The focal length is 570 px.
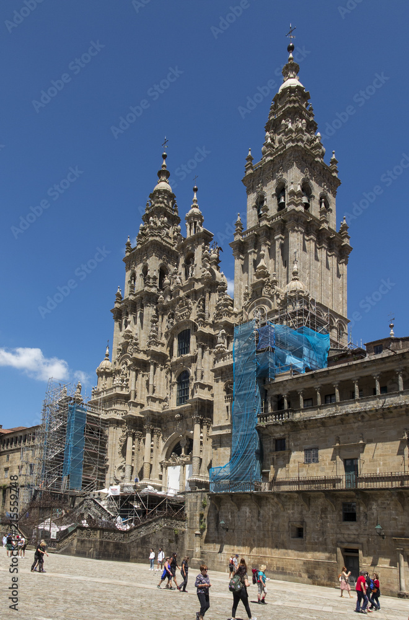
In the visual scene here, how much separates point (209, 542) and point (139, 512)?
858cm

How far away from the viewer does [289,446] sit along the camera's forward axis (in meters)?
39.5

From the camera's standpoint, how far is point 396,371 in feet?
114

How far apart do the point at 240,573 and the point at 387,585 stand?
17778 mm

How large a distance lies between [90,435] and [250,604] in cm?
4383

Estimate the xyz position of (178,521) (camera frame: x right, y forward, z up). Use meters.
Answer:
(-2.04, 43.78, -16.32)

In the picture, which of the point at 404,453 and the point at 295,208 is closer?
the point at 404,453

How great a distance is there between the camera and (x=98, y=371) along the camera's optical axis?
72.4 meters

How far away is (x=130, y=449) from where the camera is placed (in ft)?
200

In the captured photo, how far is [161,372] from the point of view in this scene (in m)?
63.7

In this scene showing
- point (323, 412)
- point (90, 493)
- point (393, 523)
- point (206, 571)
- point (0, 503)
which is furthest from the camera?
point (0, 503)

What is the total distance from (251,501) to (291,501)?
3.57 metres

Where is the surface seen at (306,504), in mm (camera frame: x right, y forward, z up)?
(6471, 35938, -12333)

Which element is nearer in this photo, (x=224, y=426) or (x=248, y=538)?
(x=248, y=538)

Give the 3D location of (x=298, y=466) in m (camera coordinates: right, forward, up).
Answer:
(6.37, 38.41, -10.62)

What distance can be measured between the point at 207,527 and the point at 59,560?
11.8 m

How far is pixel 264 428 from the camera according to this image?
4147cm

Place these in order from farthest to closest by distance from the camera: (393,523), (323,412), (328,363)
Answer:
(328,363), (323,412), (393,523)

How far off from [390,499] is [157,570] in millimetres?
14552

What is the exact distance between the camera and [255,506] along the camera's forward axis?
39344 millimetres

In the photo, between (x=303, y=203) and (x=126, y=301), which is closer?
(x=303, y=203)

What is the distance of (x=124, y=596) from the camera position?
20516 millimetres

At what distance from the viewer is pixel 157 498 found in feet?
161
